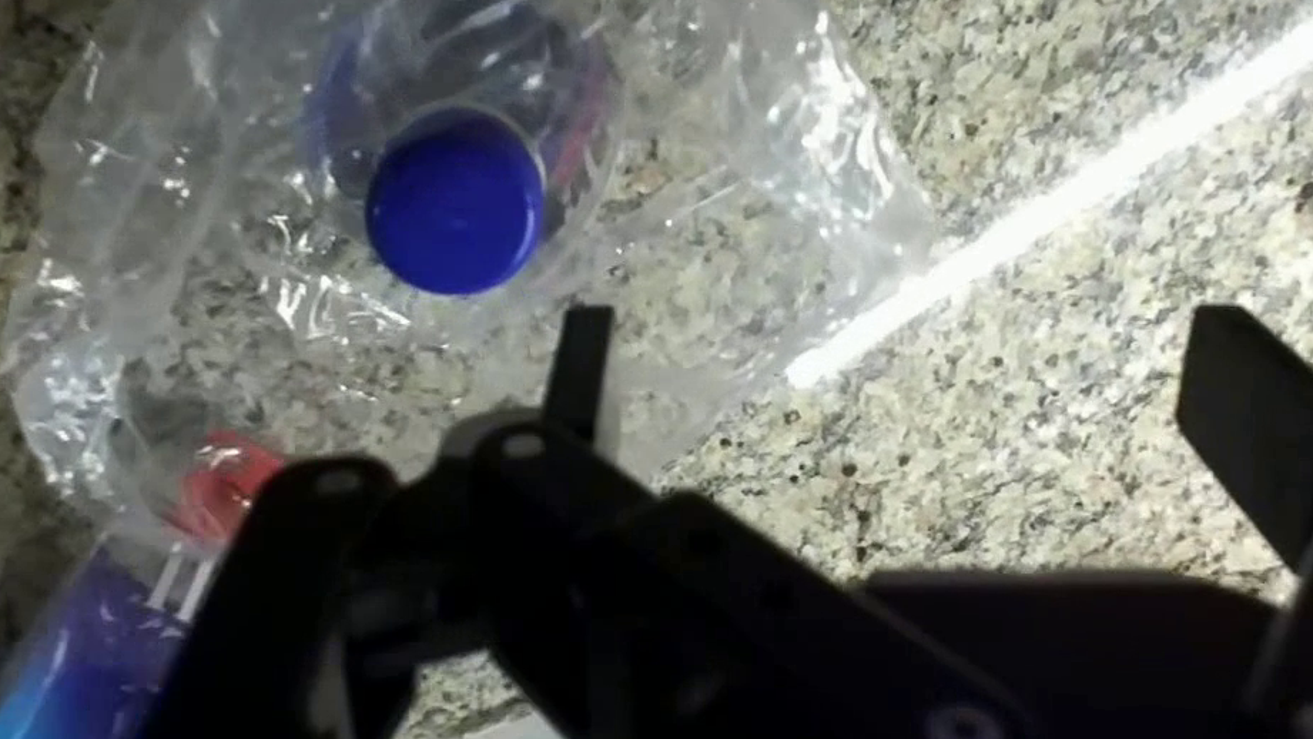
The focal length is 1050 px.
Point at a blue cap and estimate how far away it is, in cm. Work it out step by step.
Location: (455, 187)
Opposite edges: (454, 114), (454, 294)
Apparent span = 294 - 114 = 180 px
Actual span ≈ 3.2 cm
Depth = focal length · actual span / apparent span = 1050 · 3.2 / 180 = 18.7 cm
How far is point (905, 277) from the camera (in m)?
0.401
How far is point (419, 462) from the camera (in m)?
0.391
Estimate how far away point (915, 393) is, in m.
0.420
